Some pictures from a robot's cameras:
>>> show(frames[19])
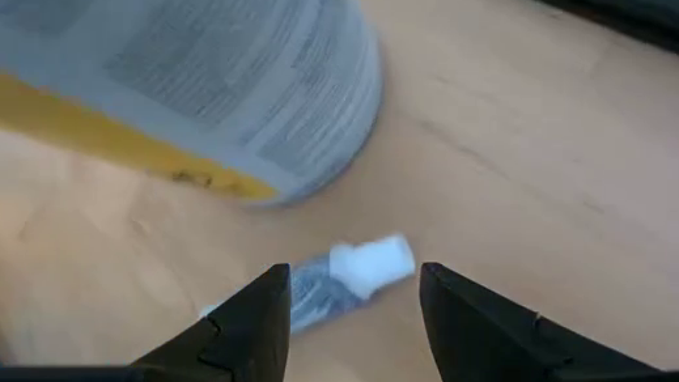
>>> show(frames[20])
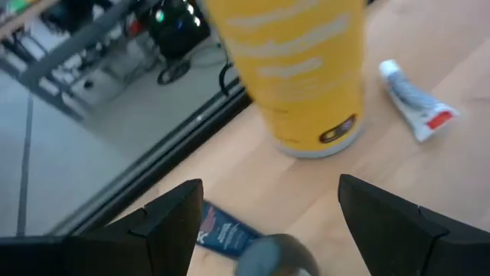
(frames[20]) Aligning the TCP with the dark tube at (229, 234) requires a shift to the left.
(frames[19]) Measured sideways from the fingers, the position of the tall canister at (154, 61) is 4.4 cm to the left.
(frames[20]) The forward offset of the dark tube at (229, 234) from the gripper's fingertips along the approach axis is 8.3 cm.
